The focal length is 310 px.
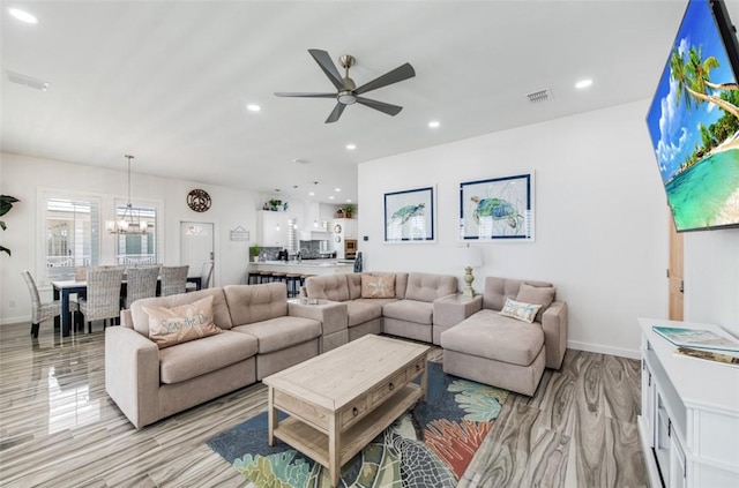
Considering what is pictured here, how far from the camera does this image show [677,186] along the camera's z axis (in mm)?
1881

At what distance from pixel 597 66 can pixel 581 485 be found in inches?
127

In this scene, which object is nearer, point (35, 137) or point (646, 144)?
point (646, 144)

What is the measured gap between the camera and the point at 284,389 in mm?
1906

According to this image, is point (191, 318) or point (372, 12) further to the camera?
point (191, 318)

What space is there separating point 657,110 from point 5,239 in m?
8.67

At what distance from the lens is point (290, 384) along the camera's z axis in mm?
1958

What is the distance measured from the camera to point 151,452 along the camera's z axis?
199 cm

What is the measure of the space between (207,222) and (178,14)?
20.9ft

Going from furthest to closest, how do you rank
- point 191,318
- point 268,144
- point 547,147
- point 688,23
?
point 268,144, point 547,147, point 191,318, point 688,23

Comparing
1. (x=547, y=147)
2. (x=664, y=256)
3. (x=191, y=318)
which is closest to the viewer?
(x=191, y=318)

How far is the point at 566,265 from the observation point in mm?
3865

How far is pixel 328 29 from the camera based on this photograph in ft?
7.54

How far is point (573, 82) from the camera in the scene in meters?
3.05

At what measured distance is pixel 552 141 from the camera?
3963 millimetres

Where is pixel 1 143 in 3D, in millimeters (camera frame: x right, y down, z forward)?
(-5653, -1544, 4781)

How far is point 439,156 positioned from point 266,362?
388cm

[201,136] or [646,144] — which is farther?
[201,136]

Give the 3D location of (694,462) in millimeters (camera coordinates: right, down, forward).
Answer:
(1065, 715, 1020)

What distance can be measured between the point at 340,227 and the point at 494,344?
8341 mm

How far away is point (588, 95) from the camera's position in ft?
10.8

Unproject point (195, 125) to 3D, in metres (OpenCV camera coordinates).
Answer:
(-2.29, -1.57, 4.09)

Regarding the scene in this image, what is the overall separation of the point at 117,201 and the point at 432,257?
21.2 feet
